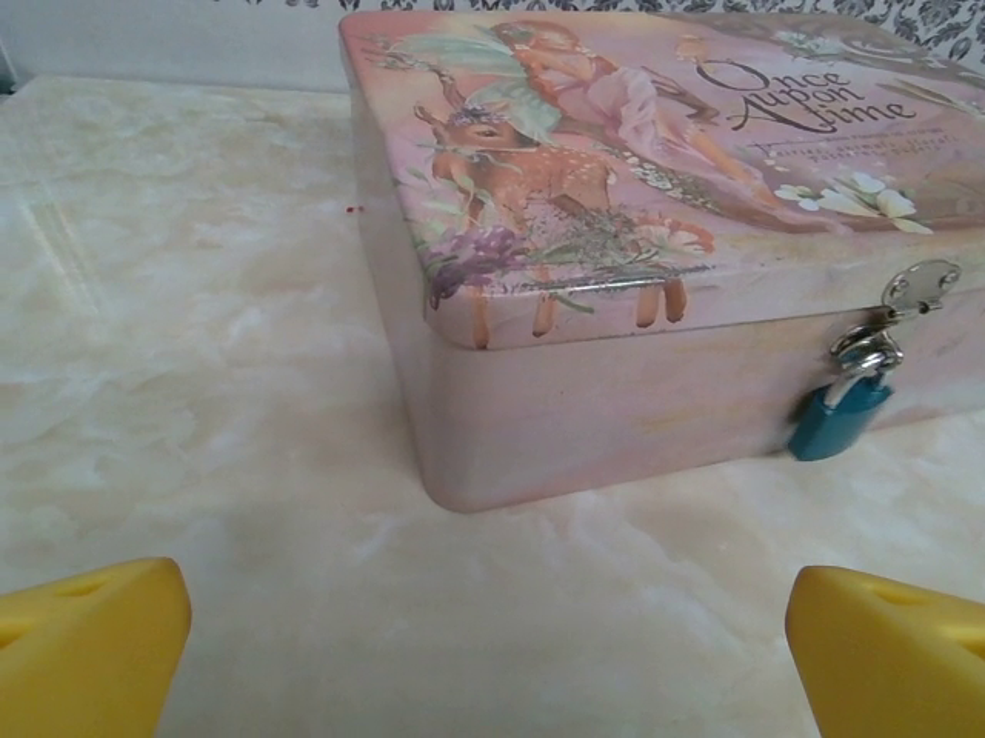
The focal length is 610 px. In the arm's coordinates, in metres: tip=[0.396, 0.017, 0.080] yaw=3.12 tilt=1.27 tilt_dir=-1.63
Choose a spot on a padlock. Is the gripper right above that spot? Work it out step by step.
Padlock: pixel (842, 408)
Where the gripper would land: (456, 729)
Offset right in the picture ≈ 0.106 m
Offset up in the picture ≈ 0.075 m
Picture right, in the arm's axes = (cos(yaw), sin(yaw)) = (cos(3.12), sin(3.12)) = (-1.000, 0.022)
Picture up, in the arm's axes = (-sin(yaw), cos(yaw)) = (-0.022, -1.000)
Move = offset right × picture right + offset up × picture up = 0.106 × (-1.000, 0.022) + 0.075 × (-0.022, -1.000) = (-0.108, -0.073) m
Target = tip + move = (0.396, 0.017) + (-0.108, -0.073) = (0.288, -0.056) m
Distance to move = √((-0.108)² + (-0.073)²) = 0.130 m
Lined up (within 0.02 m)? 0.130 ≥ 0.02, so no
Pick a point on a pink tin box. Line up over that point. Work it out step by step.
Pink tin box: pixel (631, 219)
Where the gripper would land: (456, 729)
Offset right in the picture ≈ 0.032 m
Offset up in the picture ≈ 0.084 m
Picture right, in the arm's axes = (cos(yaw), sin(yaw)) = (cos(3.12), sin(3.12)) = (-1.000, 0.022)
Picture up, in the arm's axes = (-sin(yaw), cos(yaw)) = (-0.022, -1.000)
Move = offset right × picture right + offset up × picture up = 0.032 × (-1.000, 0.022) + 0.084 × (-0.022, -1.000) = (-0.034, -0.083) m
Target = tip + move = (0.396, 0.017) + (-0.034, -0.083) = (0.362, -0.066) m
Distance to move = √((-0.034)² + (-0.083)²) = 0.090 m
Lined up to begin with (within 0.02 m)? 0.090 ≥ 0.02, so no
